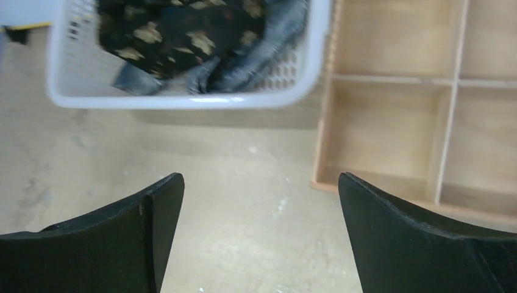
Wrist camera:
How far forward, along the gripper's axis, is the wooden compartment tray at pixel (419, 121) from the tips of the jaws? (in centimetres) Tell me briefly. 11.4 cm along the approach axis.
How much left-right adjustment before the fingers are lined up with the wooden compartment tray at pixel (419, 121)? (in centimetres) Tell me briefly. 16.4 cm to the right, roughly.
